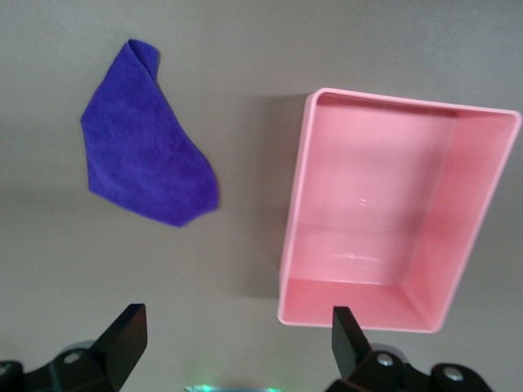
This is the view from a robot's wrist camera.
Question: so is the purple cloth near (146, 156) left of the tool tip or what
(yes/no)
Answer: Yes

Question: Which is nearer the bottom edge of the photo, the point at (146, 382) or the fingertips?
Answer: The point at (146, 382)

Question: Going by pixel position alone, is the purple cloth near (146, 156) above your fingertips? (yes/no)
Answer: Yes

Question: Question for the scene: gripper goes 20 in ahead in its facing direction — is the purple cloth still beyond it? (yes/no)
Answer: No

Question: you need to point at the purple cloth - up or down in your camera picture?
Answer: Up

